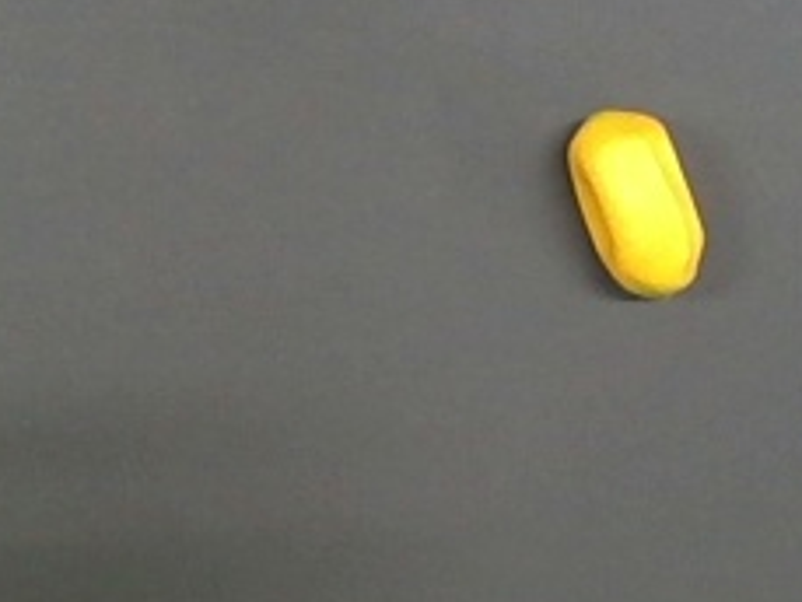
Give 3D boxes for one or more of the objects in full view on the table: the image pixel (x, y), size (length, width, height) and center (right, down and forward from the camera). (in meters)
1. yellow object: [632, 187], [0.077, 0.043, 0.047], [0.097, -0.042, 0.568] m

